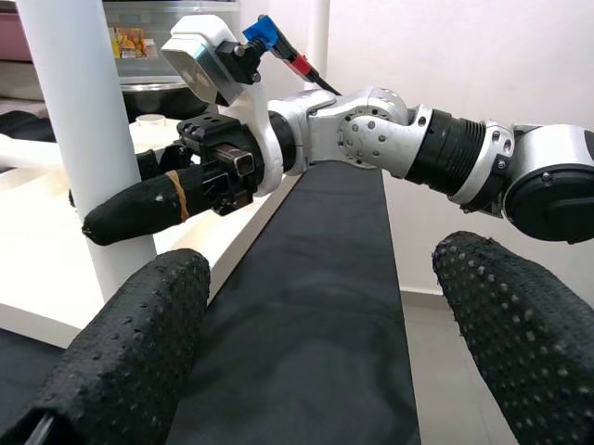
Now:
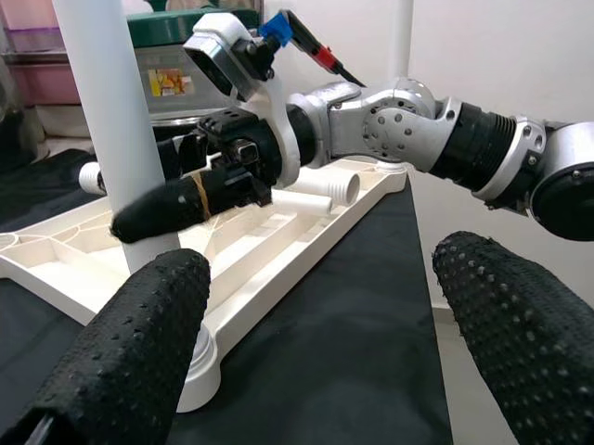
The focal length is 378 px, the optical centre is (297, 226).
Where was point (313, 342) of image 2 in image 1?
[279, 325]
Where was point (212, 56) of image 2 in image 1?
moved
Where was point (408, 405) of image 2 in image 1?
[375, 390]
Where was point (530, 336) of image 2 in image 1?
on the gripper
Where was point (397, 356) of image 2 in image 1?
[365, 340]
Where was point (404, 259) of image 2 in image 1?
[373, 241]
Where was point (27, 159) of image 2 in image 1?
out of view
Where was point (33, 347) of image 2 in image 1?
out of view
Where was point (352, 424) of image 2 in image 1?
[318, 409]
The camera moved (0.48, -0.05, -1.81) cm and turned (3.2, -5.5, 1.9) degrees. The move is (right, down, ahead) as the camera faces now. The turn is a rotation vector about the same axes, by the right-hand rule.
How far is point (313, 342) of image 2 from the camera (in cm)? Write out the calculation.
In image 1: (279, 325)
Lens distortion: small
Corrected for the turn = (279, 325) rotated by (-3.2, 5.5, -1.9) degrees = (319, 348)
Parallax in x = 319 − 313 = 6 px, too small to triangulate
Depth by eye ≈ 35.0 cm
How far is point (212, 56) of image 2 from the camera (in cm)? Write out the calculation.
In image 1: it moved, so can't triangulate
Depth by eye ≈ 22.3 cm
